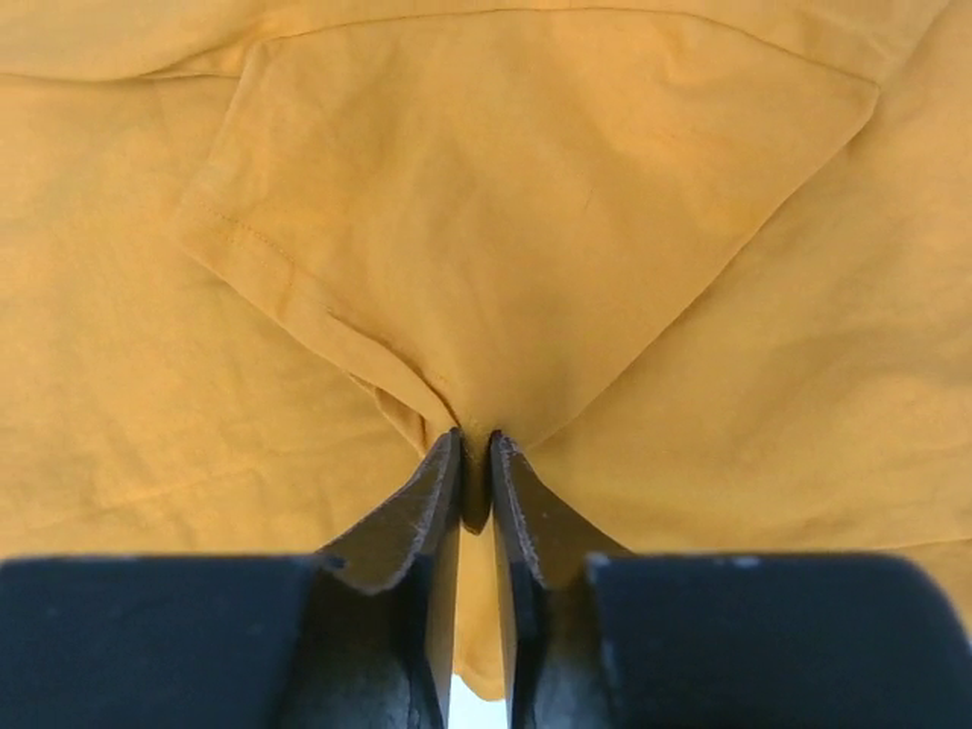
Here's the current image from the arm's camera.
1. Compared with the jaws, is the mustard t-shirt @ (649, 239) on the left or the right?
right
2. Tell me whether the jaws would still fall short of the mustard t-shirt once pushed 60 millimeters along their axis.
yes
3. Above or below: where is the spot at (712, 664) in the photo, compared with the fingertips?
below
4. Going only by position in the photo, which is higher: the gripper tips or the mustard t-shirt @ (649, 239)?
the mustard t-shirt @ (649, 239)
